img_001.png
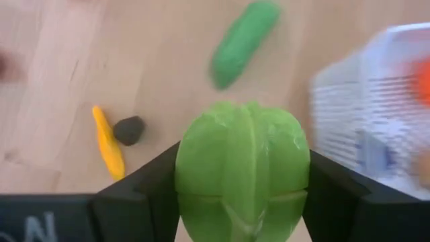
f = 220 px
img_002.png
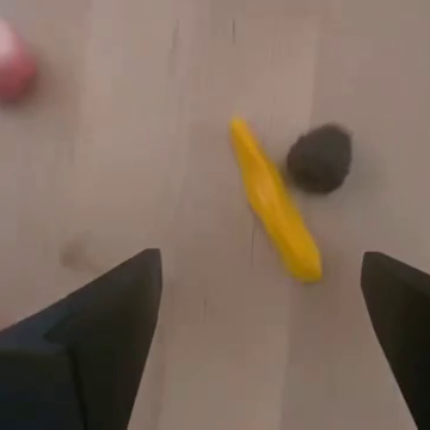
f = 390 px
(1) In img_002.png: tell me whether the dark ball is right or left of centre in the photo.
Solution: right
